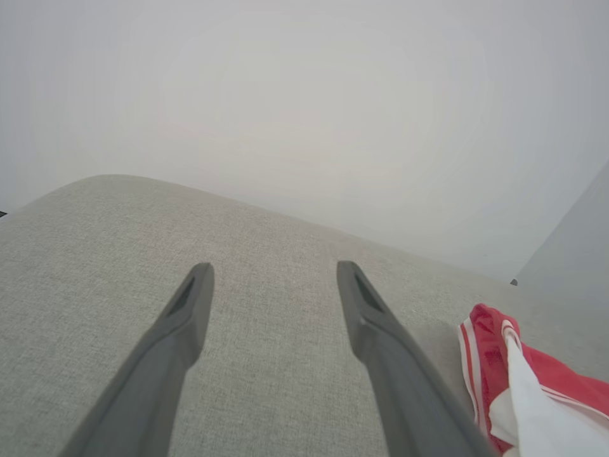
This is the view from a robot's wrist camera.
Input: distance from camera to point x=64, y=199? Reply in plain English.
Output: From the viewpoint of this photo, point x=64, y=199 is 0.354 metres away.
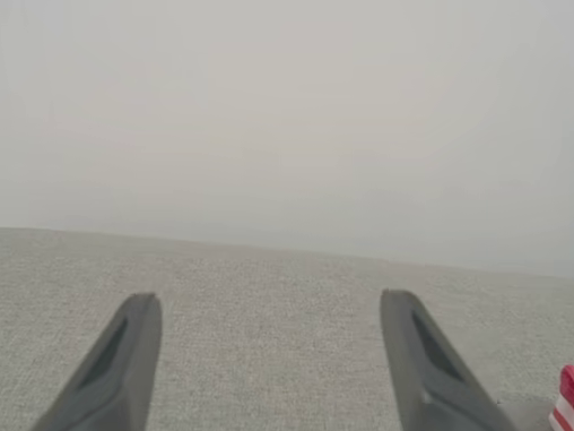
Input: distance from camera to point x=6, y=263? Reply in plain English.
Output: From the viewpoint of this photo, point x=6, y=263 is 0.409 metres away.
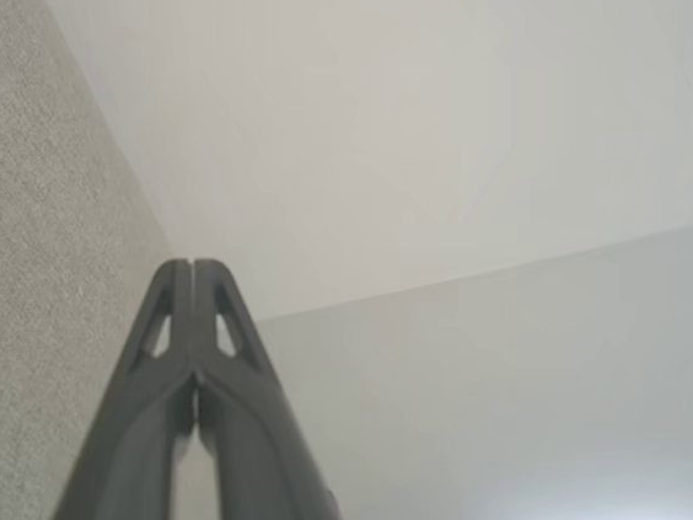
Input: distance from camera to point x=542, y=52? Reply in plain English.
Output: From the viewpoint of this photo, point x=542, y=52 is 0.608 metres away.
